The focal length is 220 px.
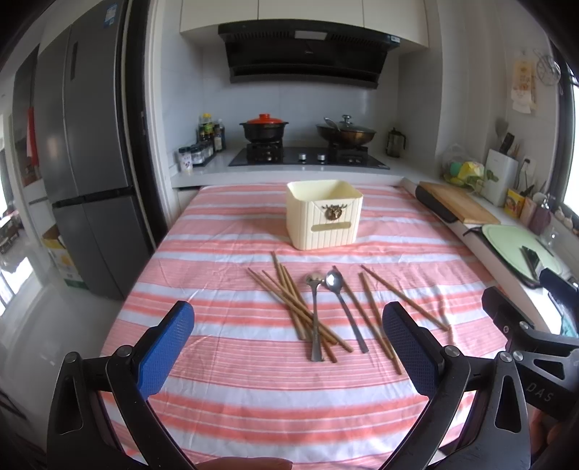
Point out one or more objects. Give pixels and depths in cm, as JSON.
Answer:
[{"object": "cream ribbed plastic bin", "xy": [324, 219], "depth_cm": 47.8}]

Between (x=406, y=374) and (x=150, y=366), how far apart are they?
33.4 centimetres

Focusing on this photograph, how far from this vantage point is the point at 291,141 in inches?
51.96

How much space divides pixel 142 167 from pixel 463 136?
152.5 centimetres

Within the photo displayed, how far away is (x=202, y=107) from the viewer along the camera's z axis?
1.142 metres

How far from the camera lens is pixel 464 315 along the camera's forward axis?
0.327 meters

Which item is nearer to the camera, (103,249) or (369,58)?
(369,58)

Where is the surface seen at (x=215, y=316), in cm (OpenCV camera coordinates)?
(-12.5, 13.3, 35.5)

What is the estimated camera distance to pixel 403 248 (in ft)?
1.698

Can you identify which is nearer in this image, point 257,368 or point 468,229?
point 257,368

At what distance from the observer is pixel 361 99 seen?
1168mm

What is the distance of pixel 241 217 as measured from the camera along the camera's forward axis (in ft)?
2.108

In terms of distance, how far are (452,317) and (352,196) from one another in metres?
0.360

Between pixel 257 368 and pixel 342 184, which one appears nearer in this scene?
pixel 257 368

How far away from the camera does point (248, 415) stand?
0.216 metres

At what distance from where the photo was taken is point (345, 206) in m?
0.471

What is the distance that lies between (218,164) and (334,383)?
98.5 cm

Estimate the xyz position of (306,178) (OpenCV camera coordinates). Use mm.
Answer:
(76, -247, 878)
